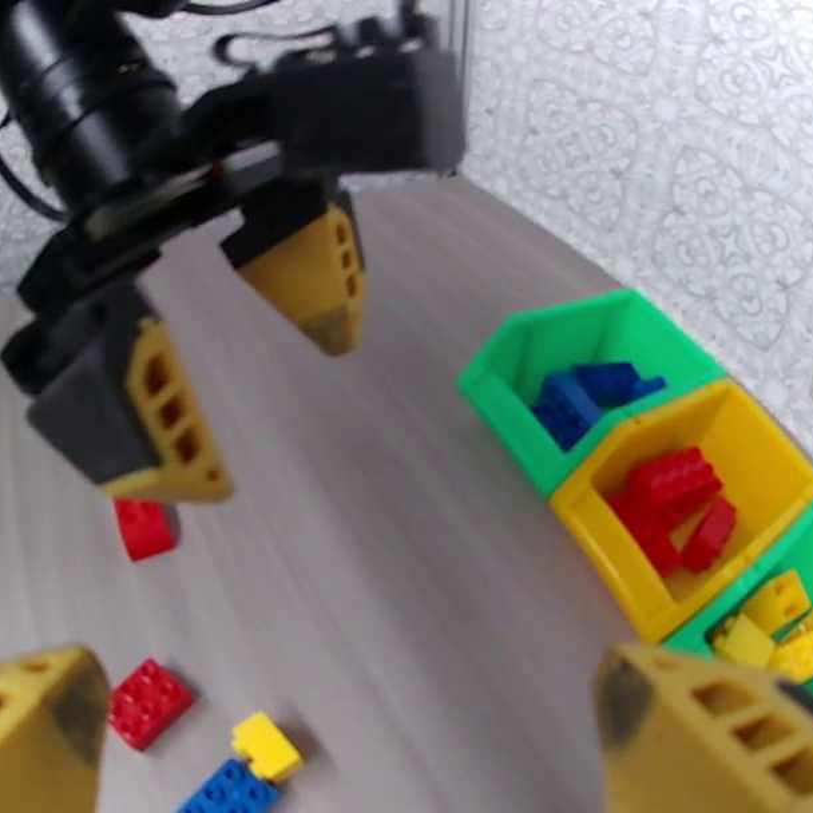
the red lego at (153, 698) sideways distance from gripper (meters): 0.11 left
the blue studded plastic brick at (234, 789) sideways distance from gripper (meters): 0.06 left
the small yellow lego at (260, 744) sideways distance from gripper (meters): 0.05 left
